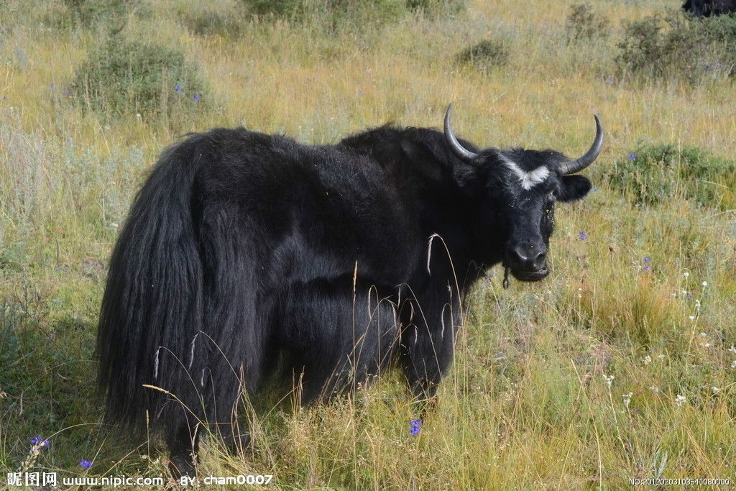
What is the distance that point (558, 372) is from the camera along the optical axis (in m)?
3.75

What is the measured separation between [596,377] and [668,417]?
1.66 ft

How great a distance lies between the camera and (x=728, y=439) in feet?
10.7

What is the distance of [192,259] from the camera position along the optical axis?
3.02 metres

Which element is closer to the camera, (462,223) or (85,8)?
(462,223)

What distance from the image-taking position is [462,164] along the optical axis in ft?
13.5

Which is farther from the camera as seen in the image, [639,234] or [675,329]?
[639,234]

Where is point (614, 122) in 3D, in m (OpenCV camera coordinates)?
(3.01, -1.50, 8.54)

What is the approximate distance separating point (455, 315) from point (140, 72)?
564 centimetres

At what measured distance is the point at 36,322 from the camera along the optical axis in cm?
425

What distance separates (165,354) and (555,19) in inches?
639

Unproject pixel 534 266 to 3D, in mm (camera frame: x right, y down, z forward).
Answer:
(879, 110, 3691)

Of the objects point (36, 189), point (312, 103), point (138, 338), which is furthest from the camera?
point (312, 103)

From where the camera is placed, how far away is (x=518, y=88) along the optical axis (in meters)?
9.88

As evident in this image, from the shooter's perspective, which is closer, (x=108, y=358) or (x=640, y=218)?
(x=108, y=358)

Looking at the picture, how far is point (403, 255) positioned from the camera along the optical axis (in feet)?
12.4

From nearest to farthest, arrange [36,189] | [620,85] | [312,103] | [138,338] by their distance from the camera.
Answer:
[138,338]
[36,189]
[312,103]
[620,85]

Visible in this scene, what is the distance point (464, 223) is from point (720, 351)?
5.48 ft

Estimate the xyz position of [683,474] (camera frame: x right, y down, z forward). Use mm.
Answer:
(1382, 1005, 3062)

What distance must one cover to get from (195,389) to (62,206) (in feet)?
10.5

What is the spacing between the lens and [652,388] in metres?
3.60

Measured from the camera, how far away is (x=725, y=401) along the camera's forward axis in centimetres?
345

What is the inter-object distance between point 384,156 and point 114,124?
180 inches
